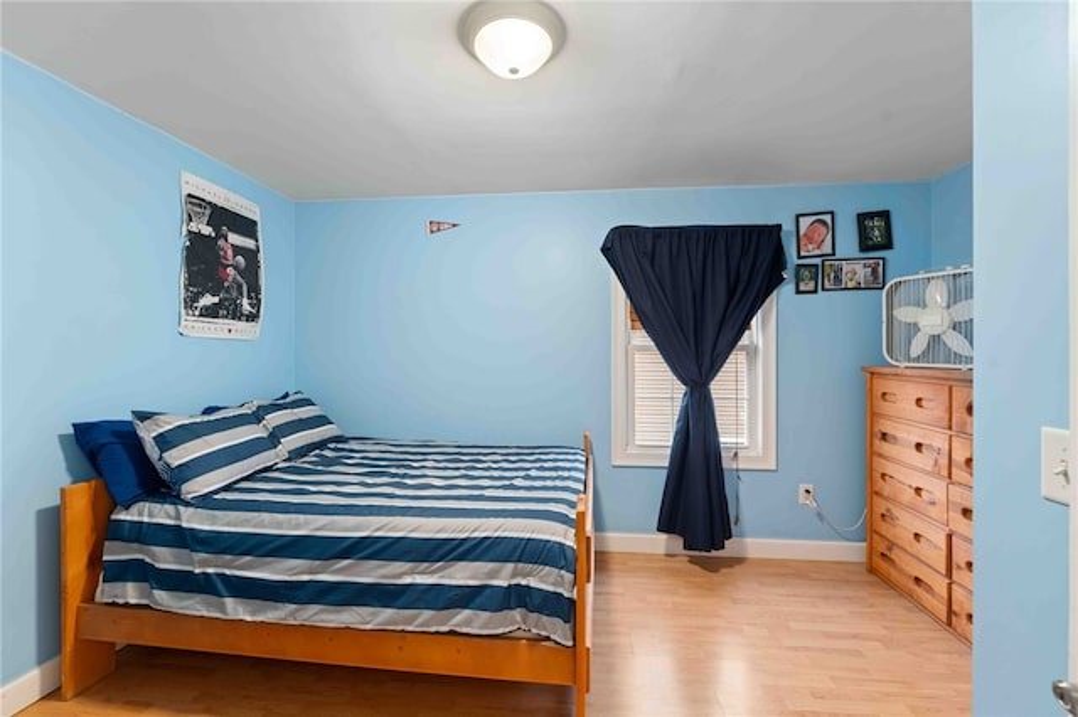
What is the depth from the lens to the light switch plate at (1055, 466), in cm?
74.6
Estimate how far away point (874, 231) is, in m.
3.084
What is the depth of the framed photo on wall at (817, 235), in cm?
313.1
